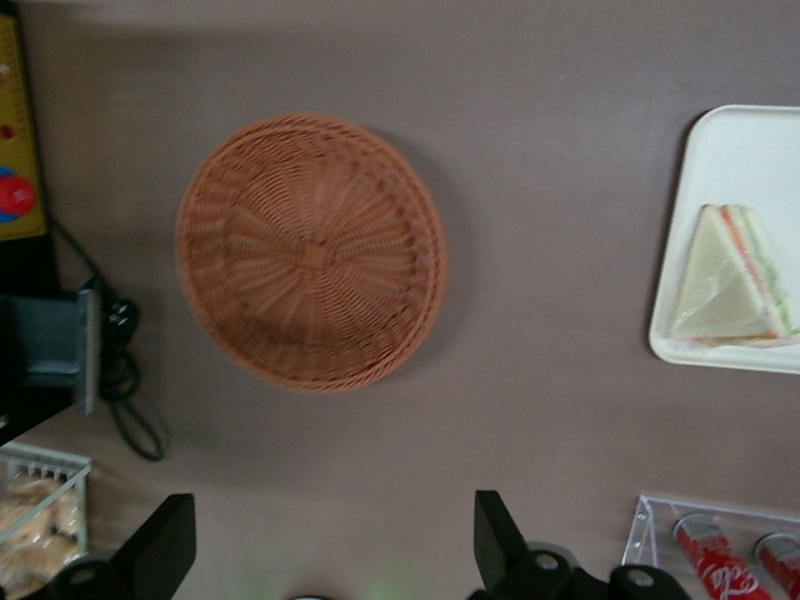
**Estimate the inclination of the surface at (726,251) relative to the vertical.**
87°

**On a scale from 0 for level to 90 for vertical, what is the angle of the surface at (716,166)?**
2°

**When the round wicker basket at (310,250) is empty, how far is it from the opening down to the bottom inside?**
40mm

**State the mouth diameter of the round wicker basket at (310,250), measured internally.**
274mm

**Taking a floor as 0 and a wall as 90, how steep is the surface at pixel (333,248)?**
2°

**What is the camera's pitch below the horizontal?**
74°

